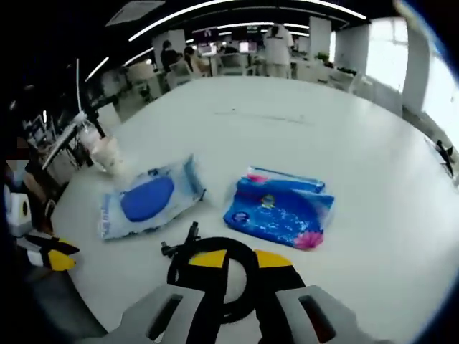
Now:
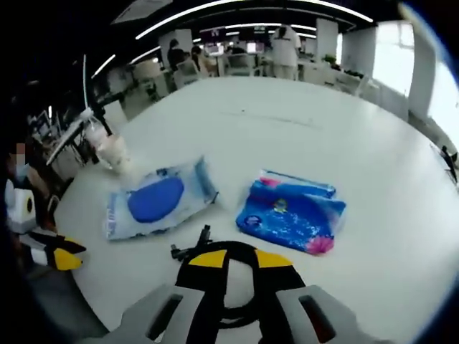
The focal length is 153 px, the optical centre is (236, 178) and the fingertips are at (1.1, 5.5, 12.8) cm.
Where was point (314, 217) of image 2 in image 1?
[303, 212]
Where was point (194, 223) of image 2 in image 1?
[184, 221]
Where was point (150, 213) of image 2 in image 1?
[142, 213]
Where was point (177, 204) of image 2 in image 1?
[167, 202]
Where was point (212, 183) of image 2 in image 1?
[200, 181]
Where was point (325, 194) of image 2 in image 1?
[314, 189]
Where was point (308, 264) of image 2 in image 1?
[297, 259]
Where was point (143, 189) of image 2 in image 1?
[135, 189]
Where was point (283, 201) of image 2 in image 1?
[271, 197]
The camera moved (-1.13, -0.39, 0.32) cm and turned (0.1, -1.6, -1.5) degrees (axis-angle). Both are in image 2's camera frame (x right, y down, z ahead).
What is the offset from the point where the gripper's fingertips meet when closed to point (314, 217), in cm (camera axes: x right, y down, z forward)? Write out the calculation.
In image 1: (303, 212)
Lens distortion: too large to triangulate
Depth ≈ 17.1 cm
Right of the camera ≈ 9.9 cm
Down from the camera ≈ 4.9 cm
From the fingertips = (right, down, depth) − fingertips = (9.9, 4.9, 17.1) − (1.1, 5.5, 12.8) = (8.8, -0.6, 4.3) cm
Would the fingertips close on that exact spot? no
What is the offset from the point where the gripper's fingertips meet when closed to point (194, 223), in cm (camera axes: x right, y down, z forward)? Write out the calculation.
In image 1: (184, 221)
Lens distortion: small
With the camera's turn undone = (184, 221) rotated by (-0.1, 1.6, 1.5) degrees = (188, 220)
Shift in x = 188 − 194 = -6 px, too small to triangulate
Depth ≈ 19.4 cm
Right of the camera ≈ -5.6 cm
Down from the camera ≈ 6.1 cm
From the fingertips = (right, down, depth) − fingertips = (-5.6, 6.1, 19.4) − (1.1, 5.5, 12.8) = (-6.7, 0.6, 6.6) cm
Would the fingertips close on that exact spot? no
